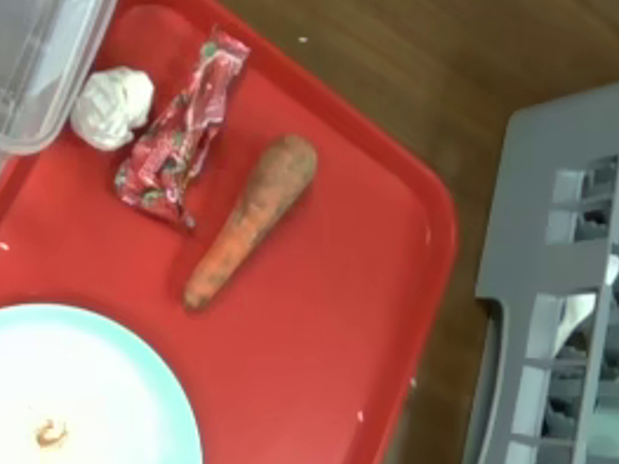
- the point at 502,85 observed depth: 0.651 m
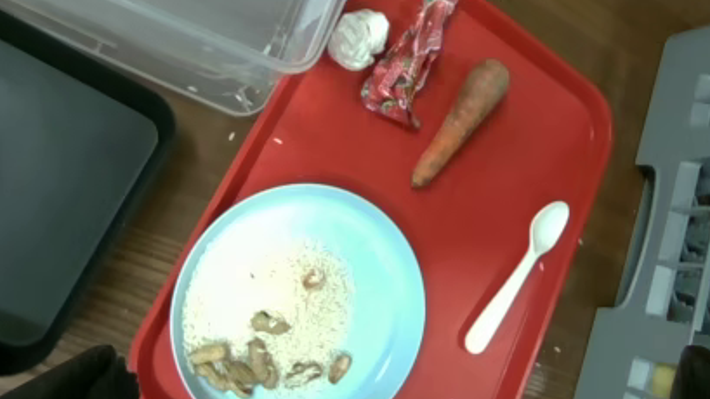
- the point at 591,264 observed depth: 0.523 m
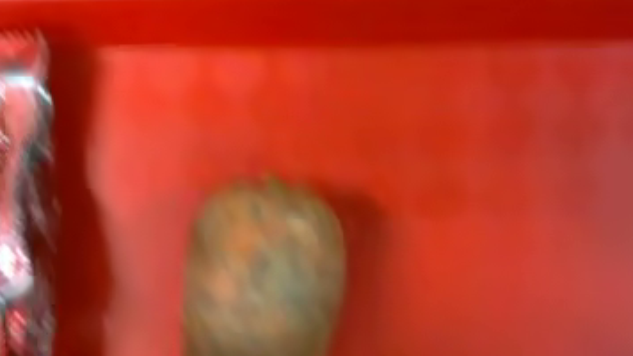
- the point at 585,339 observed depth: 0.154 m
